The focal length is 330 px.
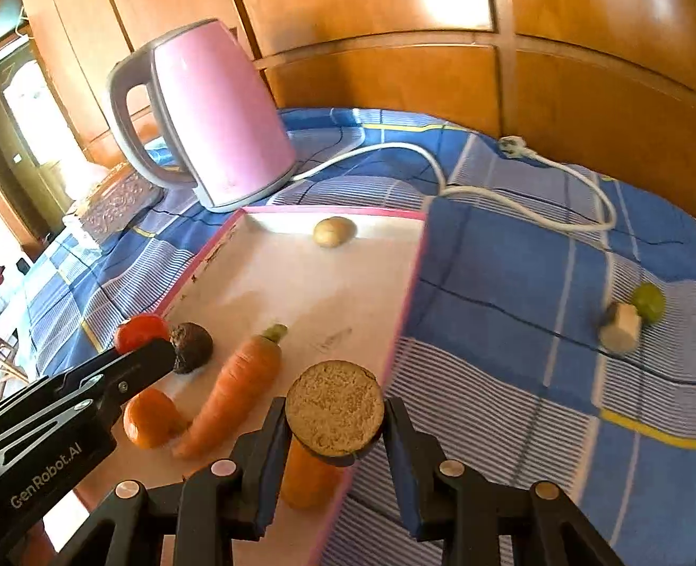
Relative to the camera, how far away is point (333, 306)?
0.784 ft

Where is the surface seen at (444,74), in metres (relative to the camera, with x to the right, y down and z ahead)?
(0.125, -0.274, 0.351)

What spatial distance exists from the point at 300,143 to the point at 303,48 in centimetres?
16.3

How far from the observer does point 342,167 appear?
0.387 m

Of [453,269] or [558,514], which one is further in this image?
[453,269]

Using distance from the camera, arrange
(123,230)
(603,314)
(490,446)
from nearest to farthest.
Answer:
(490,446) < (603,314) < (123,230)

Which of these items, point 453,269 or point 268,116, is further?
point 268,116

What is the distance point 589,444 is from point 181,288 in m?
0.325

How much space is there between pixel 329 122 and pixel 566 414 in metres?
0.474

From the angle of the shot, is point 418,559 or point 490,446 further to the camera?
point 490,446

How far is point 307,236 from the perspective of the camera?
0.301 meters

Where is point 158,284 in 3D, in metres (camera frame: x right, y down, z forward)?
(-0.209, -0.003, 0.318)

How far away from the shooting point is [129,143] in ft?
0.881

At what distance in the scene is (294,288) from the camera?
260 millimetres

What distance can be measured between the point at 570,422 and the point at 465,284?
128 mm

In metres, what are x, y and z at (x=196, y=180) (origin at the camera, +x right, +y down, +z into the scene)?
(-0.182, -0.128, 0.353)

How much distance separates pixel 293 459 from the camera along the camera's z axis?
5.41 inches

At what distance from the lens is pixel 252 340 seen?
0.638 feet

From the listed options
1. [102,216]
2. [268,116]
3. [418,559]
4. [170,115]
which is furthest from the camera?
[102,216]

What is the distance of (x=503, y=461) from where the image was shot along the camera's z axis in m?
0.145

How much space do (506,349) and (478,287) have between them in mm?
56

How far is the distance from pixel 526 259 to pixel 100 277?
50.5 cm

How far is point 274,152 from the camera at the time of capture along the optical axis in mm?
369
